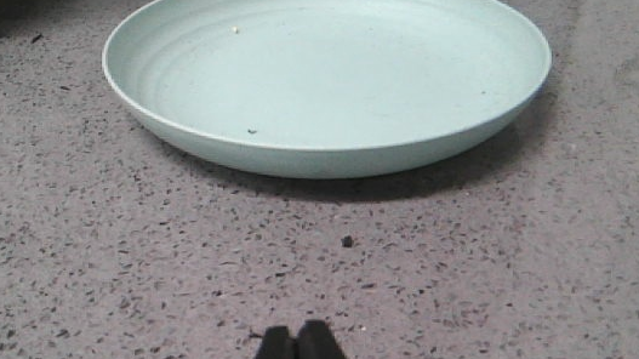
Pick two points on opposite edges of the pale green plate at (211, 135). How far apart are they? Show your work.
Actual size ≈ 18.2 cm
Edge pixels: (103, 74), (548, 74)
Size in the image = 548 − 103 = 445 px
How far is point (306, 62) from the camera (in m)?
0.310
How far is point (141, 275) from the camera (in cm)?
19.4
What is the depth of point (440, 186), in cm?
23.0
